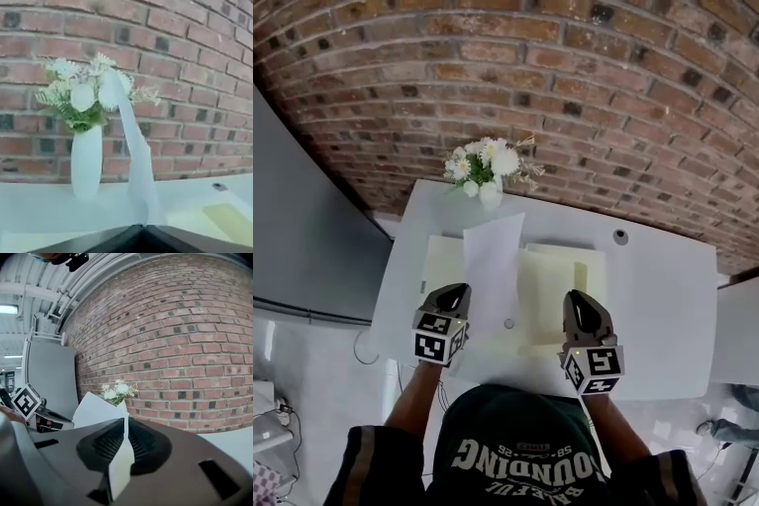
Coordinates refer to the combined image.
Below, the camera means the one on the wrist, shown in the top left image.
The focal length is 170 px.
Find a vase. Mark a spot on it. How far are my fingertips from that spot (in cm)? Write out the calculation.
Where the fingertips would meet: at (150, 221), depth ≈ 11.0 cm
Vase: at (87, 163), depth ≈ 36.9 cm
Forward = object depth − fingertip depth = 36.9 − 11.0 = 25.9 cm
Right of the fingertips ≈ -12.1 cm
Down from the fingertips ≈ -0.8 cm
Total distance = √(forward² + right² + down²) = √(25.9² + (-12.1)² + (-0.8)²) = 28.6 cm
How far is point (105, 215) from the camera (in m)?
0.370
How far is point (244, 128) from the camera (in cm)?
62.2
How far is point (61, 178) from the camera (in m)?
0.439
